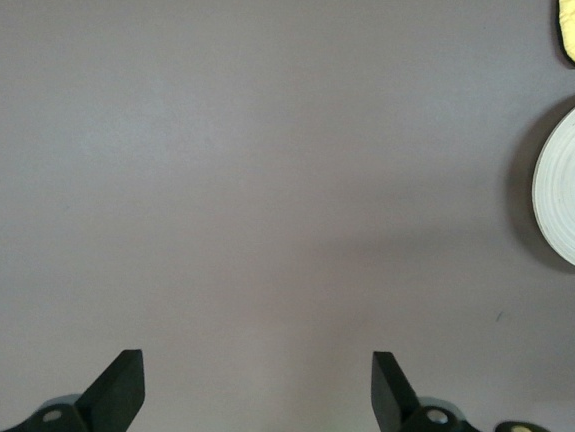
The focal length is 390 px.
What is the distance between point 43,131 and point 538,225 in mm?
794

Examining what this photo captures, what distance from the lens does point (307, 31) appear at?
0.593 metres

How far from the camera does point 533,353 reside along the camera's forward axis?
2.235 ft

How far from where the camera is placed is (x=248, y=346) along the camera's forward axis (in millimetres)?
674

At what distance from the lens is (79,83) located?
1.972 feet

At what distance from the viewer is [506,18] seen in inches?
23.34

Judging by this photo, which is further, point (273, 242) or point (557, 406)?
point (557, 406)

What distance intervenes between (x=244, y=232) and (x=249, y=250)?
32 mm

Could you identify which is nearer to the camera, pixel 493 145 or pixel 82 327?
pixel 493 145

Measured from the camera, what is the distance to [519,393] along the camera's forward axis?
2.275 feet

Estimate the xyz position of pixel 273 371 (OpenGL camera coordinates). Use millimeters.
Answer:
(-25, -278, -682)

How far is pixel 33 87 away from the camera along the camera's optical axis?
1.973 feet

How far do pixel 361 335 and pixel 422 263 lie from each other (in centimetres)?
16.3

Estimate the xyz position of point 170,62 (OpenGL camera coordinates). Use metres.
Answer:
(-0.180, 0.235, -0.598)

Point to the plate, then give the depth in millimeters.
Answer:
(571, 199), 620 millimeters

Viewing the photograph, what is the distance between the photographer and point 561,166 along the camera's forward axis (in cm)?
60.7

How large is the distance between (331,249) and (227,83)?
31.2 cm
